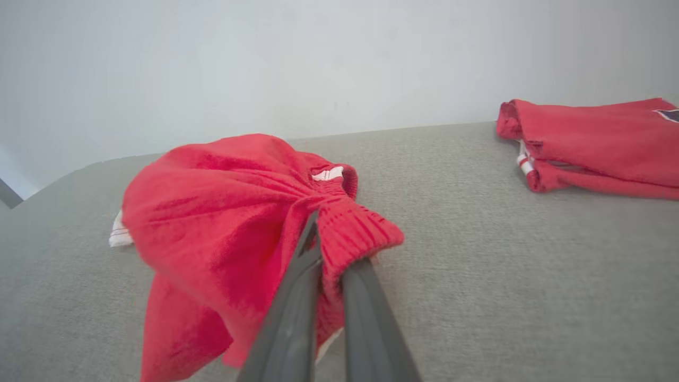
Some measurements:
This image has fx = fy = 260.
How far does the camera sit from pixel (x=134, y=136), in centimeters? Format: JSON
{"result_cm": 65.9}
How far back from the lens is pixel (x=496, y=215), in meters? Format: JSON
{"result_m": 0.202}
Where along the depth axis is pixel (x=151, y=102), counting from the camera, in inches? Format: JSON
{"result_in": 23.2}
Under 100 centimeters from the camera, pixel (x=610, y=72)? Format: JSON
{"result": true}
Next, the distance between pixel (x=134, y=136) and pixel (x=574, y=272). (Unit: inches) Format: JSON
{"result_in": 34.7}
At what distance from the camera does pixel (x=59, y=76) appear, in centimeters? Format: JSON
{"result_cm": 58.9}
